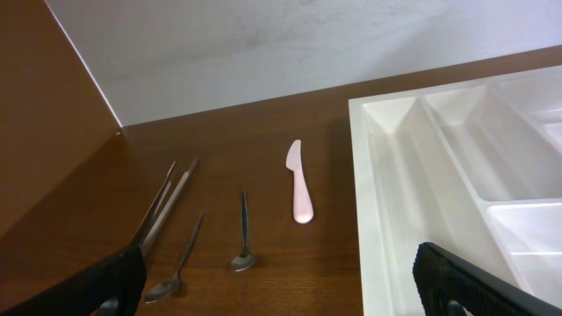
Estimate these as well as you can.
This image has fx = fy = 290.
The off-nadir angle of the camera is 56 deg.
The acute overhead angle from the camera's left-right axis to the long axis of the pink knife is 88 deg.
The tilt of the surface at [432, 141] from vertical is 7 deg.
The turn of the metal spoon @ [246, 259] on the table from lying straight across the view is 89 deg.
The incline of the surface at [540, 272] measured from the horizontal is 1 deg.
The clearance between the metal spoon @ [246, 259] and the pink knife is 2.0 inches.
